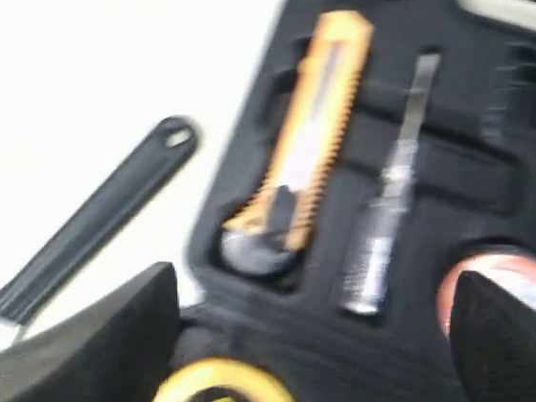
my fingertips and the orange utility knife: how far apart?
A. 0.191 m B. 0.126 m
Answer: B.
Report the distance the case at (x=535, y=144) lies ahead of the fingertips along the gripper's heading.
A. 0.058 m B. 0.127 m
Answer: B.
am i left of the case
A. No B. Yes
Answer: B.
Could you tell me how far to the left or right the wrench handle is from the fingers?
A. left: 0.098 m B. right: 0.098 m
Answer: A.
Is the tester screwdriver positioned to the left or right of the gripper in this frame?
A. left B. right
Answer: B.
